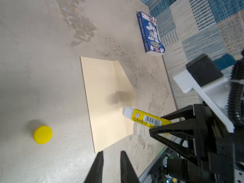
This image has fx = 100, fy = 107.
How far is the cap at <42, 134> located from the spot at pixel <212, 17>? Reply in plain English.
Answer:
The distance from the cap at <42, 134> to the spot at pixel <212, 17> is 755 mm.
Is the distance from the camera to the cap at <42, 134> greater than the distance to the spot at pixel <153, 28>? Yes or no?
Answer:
no
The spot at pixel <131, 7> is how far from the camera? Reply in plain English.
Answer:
The spot at pixel <131, 7> is at a depth of 493 mm.
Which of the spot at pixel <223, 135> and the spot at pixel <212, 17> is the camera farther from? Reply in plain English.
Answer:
Out of the spot at pixel <223, 135> and the spot at pixel <212, 17>, the one further from the camera is the spot at pixel <212, 17>.
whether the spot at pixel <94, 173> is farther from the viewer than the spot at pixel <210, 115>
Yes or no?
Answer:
no
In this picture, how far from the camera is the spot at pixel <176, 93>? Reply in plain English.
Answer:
Looking through the camera, the spot at pixel <176, 93> is about 648 mm away.
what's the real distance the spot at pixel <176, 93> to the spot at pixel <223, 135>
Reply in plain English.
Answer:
The straight-line distance between the spot at pixel <176, 93> and the spot at pixel <223, 135> is 556 mm.
